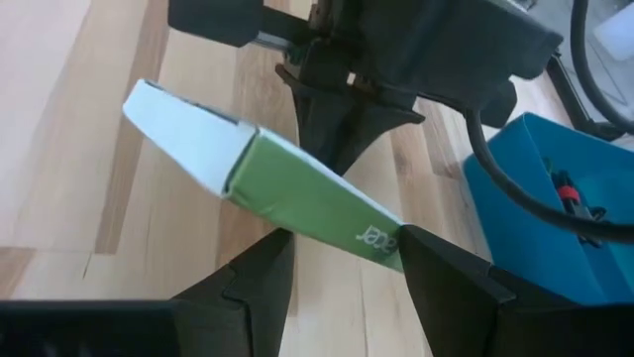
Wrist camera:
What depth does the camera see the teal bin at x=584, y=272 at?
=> Approximately 209 millimetres.
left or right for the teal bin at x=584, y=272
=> Right.
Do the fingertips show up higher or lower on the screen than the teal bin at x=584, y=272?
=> Higher.
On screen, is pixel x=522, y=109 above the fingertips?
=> Yes.
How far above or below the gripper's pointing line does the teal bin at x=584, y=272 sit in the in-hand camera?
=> Down 74 millimetres.
